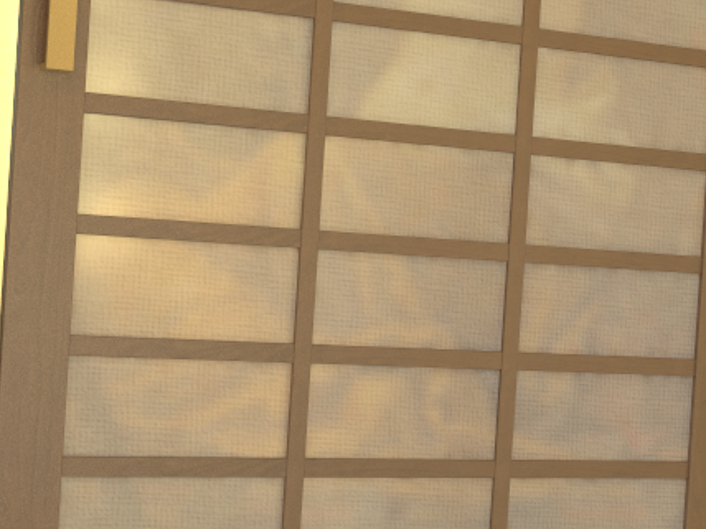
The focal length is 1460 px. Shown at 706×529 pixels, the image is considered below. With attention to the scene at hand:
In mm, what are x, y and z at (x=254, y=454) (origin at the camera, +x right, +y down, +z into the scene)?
(-154, 296, 2277)

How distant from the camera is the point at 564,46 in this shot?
2.48m

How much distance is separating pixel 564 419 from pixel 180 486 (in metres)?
0.68

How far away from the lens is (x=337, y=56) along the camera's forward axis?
2.31 meters

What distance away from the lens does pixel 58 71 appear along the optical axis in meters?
2.10

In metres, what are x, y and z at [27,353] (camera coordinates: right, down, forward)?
(-0.48, 0.13, 2.12)

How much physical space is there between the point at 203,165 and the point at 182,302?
0.21m

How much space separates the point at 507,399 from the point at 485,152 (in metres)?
0.41

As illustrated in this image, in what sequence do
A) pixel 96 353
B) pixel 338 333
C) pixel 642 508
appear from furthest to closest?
1. pixel 642 508
2. pixel 338 333
3. pixel 96 353

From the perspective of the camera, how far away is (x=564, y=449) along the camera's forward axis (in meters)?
2.51

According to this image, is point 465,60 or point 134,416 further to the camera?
point 465,60

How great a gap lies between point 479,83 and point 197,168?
1.67 feet

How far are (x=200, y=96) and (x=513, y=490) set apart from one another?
846 mm

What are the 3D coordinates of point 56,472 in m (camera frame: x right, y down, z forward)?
(-0.44, 0.31, 2.14)

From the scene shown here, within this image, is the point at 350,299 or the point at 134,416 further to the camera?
the point at 350,299

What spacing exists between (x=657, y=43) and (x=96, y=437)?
118 cm

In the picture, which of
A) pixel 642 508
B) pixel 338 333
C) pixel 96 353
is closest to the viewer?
pixel 96 353

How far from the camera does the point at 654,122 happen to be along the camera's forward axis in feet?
8.40

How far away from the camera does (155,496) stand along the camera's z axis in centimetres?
221

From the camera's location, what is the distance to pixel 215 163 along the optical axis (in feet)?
7.33

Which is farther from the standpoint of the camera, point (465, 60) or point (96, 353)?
point (465, 60)

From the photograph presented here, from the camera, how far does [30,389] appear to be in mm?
2118

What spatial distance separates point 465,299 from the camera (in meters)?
2.42
